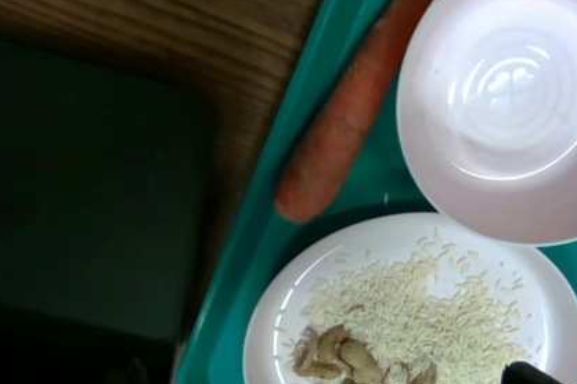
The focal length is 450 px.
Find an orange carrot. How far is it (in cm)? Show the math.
Position in the image: (338, 115)
Opposite edges: (337, 82), (381, 103)
Size in the image = √((381 - 337)² + (103 - 82)²) = 49 px
Actual size ≈ 2.1 cm
Depth = focal length · actual size / size in the image = 450 · 2.1 / 49 = 19.3 cm
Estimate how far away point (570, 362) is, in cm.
24.8
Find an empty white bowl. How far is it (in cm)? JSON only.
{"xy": [559, 97], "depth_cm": 21.2}
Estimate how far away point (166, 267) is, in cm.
25.1
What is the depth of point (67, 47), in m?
0.216
